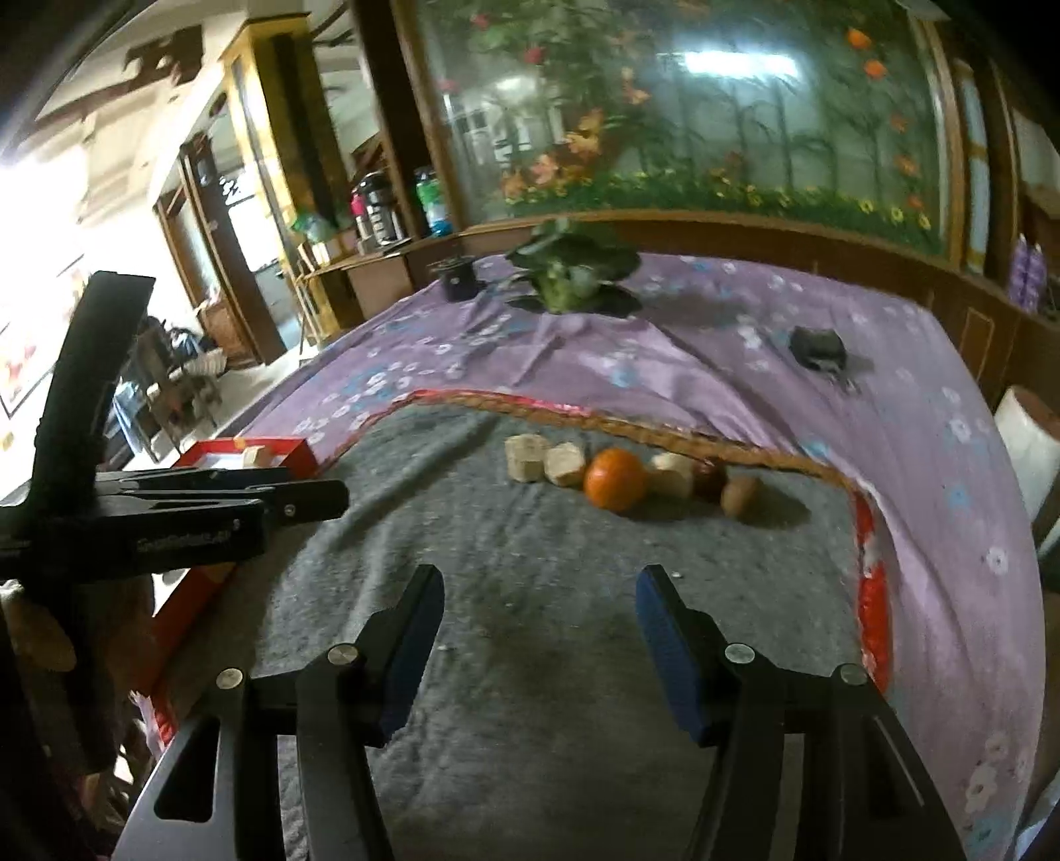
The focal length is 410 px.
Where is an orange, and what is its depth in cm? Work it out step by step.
Position in the image: (616, 476)
Edges: (592, 503), (637, 458)
Size in pixels = sqrt((637 - 592)**2 + (503 - 458)**2) = 64 px
True size ~ 3.4 cm
Distance from the camera = focal length * true size / size in pixels = 410 * 3.4 / 64 = 21.8 cm
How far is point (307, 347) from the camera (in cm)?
216.6
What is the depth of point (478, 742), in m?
0.15
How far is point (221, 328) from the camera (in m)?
3.09
